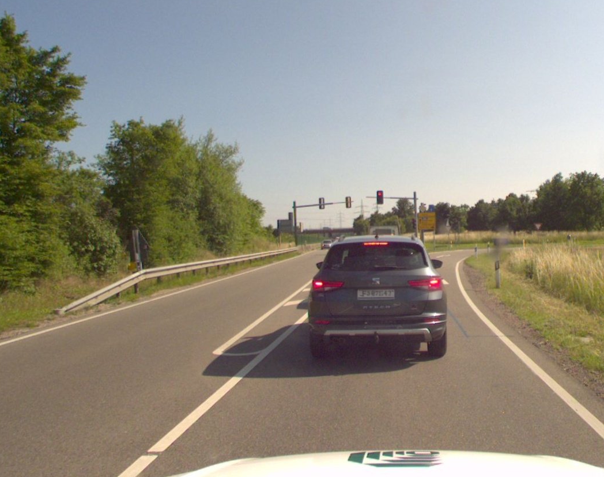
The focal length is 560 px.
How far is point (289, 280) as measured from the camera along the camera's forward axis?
21921 mm

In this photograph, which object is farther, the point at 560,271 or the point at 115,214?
the point at 115,214

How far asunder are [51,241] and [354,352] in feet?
41.4

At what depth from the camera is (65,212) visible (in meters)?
17.8

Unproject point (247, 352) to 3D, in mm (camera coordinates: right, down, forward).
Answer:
(-685, 1556, 7916)

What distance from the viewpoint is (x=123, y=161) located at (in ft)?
84.7

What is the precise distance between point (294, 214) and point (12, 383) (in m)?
55.7

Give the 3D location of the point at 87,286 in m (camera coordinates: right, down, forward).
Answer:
(-6.88, 1.56, 19.88)

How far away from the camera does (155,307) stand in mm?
13992

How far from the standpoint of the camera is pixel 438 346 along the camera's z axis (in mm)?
6848

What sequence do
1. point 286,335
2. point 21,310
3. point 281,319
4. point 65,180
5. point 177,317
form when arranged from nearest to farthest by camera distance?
point 286,335 → point 281,319 → point 177,317 → point 21,310 → point 65,180

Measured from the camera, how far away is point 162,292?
18.2 meters

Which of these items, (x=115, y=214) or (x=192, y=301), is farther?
(x=115, y=214)

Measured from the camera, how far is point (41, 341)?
968 centimetres

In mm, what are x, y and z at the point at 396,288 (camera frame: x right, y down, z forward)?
(1188, 597, 6695)

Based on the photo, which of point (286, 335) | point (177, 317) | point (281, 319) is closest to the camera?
point (286, 335)

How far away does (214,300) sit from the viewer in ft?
50.1

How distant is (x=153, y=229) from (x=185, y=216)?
987cm

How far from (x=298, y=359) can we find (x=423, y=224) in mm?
49115

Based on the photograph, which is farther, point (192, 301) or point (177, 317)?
point (192, 301)

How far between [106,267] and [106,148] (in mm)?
6269

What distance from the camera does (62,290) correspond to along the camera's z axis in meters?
18.0

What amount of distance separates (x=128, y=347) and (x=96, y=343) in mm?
834
